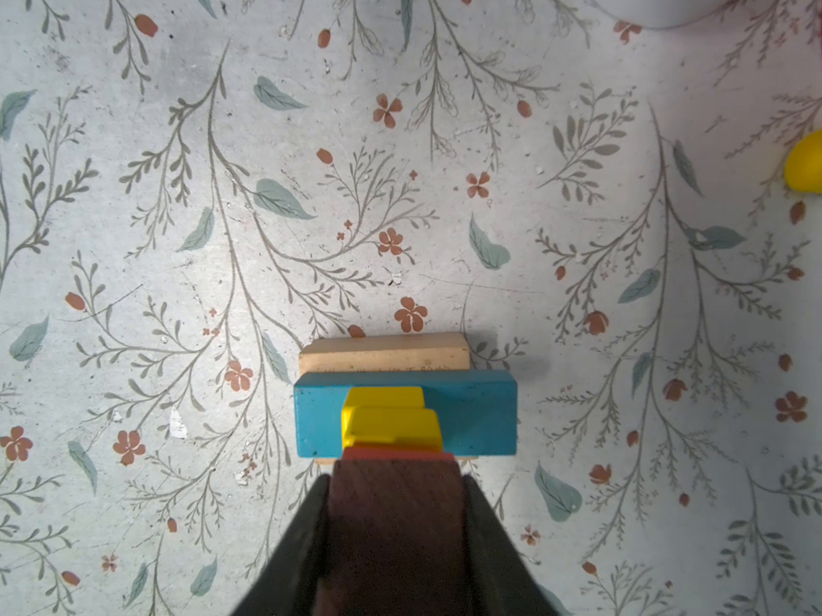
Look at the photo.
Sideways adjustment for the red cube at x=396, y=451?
right: 0.001 m
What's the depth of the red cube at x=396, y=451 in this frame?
0.094 m
